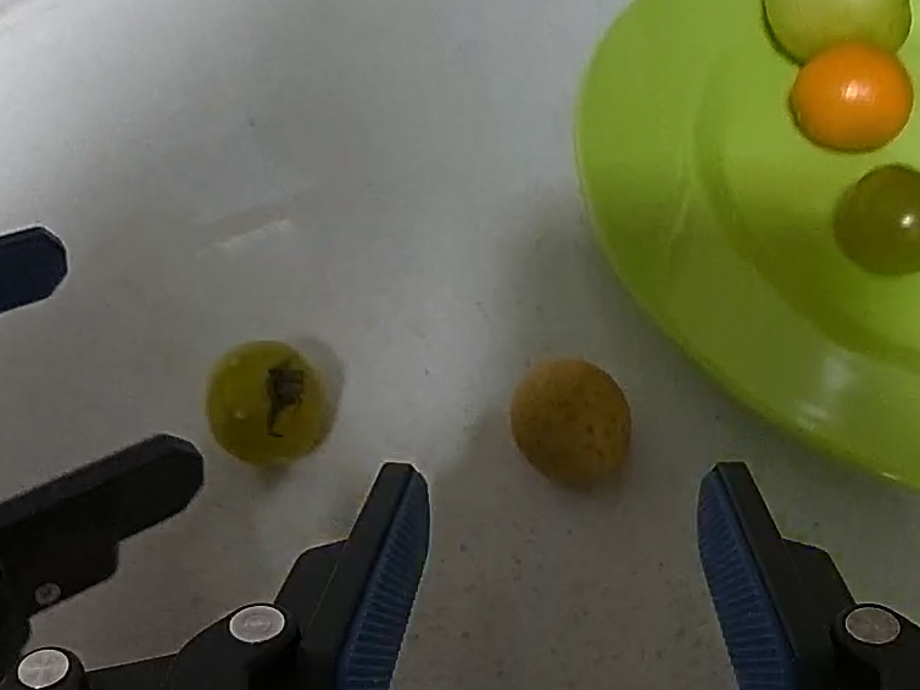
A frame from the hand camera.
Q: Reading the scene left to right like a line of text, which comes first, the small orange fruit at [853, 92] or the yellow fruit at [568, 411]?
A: the yellow fruit
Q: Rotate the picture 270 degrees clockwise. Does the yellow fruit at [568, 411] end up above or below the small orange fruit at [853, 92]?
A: below
